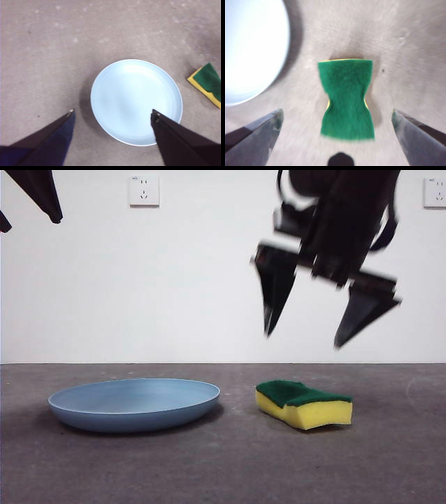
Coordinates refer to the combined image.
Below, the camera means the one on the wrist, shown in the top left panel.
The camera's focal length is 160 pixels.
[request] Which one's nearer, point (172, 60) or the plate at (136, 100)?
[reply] The plate at (136, 100)
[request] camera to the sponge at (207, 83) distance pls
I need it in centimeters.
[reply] 37.6 cm
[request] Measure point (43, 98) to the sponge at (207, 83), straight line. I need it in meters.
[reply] 0.386 m
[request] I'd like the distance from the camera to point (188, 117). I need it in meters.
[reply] 0.365 m
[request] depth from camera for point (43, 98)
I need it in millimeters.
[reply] 359 mm
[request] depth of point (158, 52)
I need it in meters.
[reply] 0.446 m
